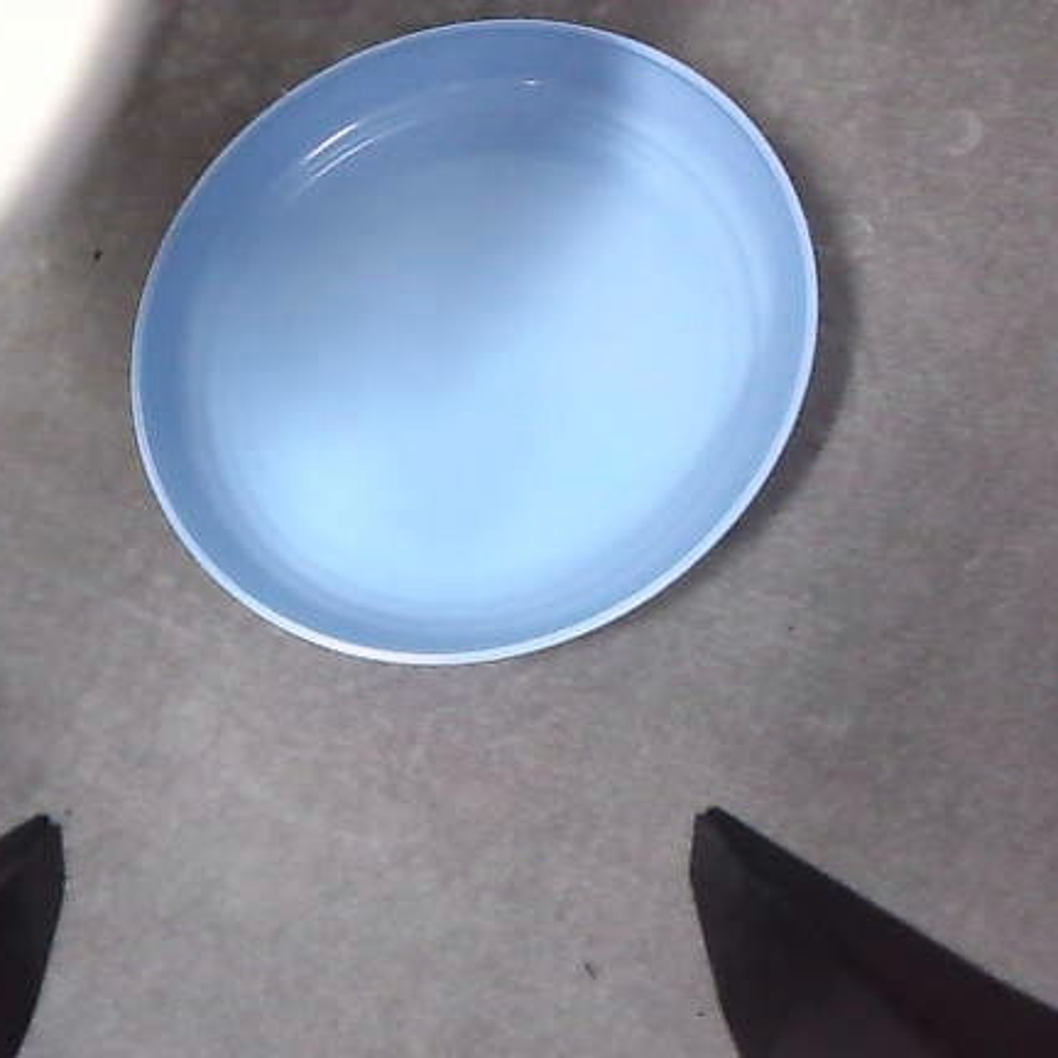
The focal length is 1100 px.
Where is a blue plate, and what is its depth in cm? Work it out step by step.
Location: (473, 331)
Opposite edges: (159, 499), (790, 184)
Span in the image = √((790 − 159)² + (499 − 184)²) = 705 px
True span ≈ 20.0 cm
Distance from the camera = focal length × true span ÷ span in the image = 1100 × 20.0 ÷ 705 = 31.2 cm
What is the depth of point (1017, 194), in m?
0.31
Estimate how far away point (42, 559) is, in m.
0.37
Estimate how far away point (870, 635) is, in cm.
29.4
